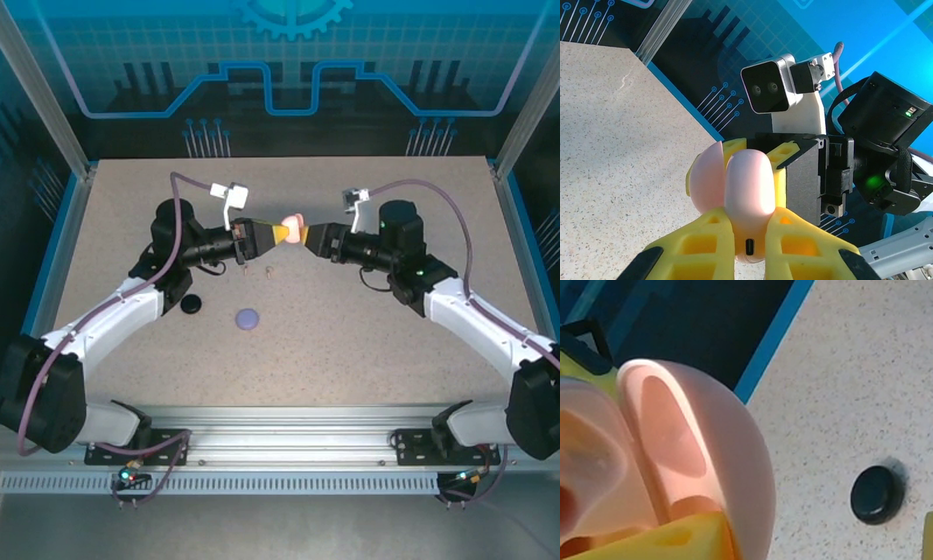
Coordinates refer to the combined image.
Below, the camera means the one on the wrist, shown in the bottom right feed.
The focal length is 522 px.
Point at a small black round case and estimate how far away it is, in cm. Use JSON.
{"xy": [876, 494], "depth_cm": 42.2}
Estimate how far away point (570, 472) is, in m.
0.091
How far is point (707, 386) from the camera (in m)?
0.090
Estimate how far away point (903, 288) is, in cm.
56.3
